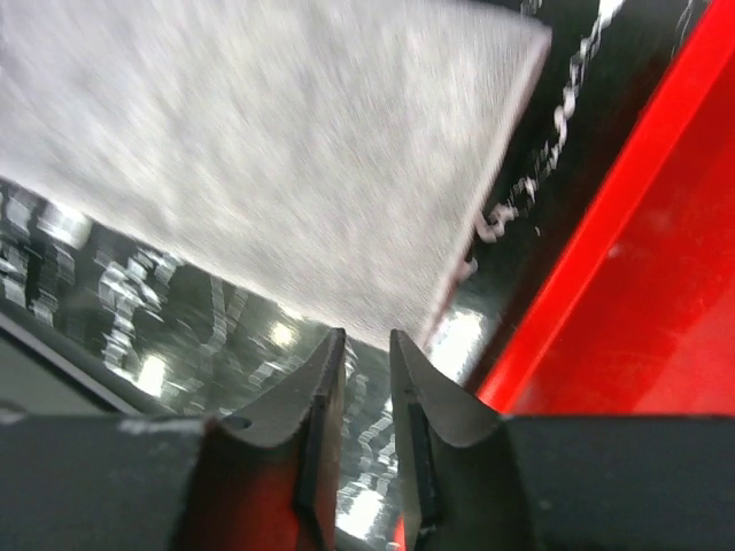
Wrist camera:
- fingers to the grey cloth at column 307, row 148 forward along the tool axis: 149 mm
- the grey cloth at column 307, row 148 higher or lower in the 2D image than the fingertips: higher
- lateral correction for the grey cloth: left
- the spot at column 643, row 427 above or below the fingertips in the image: below
